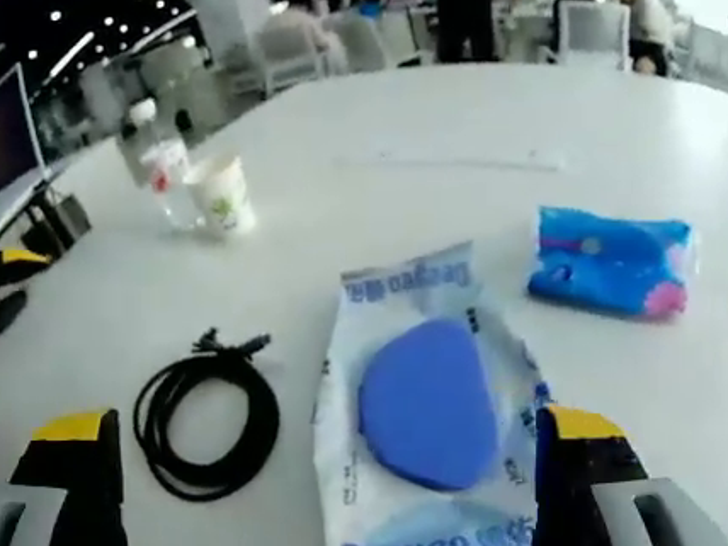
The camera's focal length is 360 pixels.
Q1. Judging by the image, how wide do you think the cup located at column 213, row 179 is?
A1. 5.5 centimetres

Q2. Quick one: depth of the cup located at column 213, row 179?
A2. 35.2 centimetres

